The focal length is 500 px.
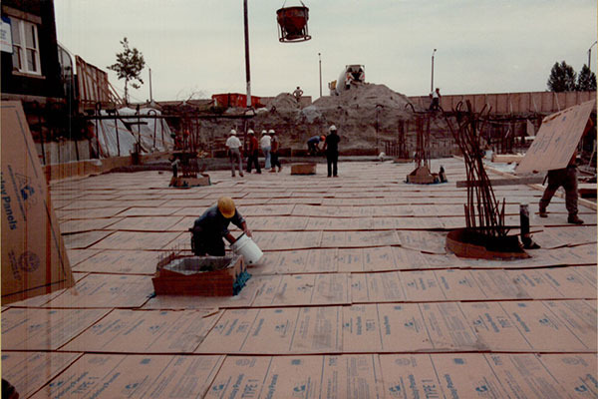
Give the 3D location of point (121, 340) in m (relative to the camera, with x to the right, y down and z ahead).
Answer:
(-1.27, 1.01, 3.59)

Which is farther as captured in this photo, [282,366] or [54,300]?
[54,300]

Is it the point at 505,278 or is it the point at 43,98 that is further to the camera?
the point at 43,98

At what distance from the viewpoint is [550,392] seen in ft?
8.87

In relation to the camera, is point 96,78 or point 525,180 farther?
point 96,78

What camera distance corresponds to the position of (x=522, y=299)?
4082 millimetres

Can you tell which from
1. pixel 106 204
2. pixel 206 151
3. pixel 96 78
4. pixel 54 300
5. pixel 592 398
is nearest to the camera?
pixel 592 398

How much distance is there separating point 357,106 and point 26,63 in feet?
70.8

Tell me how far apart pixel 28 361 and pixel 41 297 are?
133cm

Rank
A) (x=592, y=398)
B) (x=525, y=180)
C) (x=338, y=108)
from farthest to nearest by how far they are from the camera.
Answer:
(x=338, y=108)
(x=525, y=180)
(x=592, y=398)

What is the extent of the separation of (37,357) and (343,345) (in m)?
2.05

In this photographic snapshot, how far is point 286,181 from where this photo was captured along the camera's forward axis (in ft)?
42.7

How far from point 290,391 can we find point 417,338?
1052 mm

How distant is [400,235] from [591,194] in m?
5.05

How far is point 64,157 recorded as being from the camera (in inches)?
588

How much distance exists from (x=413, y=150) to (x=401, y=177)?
11.7 m

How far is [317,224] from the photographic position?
23.9 ft

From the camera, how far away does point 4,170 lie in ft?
6.96

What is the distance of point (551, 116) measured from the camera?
598 cm

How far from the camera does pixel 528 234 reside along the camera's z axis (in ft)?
18.4

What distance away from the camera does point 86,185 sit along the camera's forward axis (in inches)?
522

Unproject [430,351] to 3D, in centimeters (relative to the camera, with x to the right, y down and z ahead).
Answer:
(84, 98, 322)

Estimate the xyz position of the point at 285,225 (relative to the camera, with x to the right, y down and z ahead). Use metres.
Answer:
(-0.19, 0.38, 7.24)
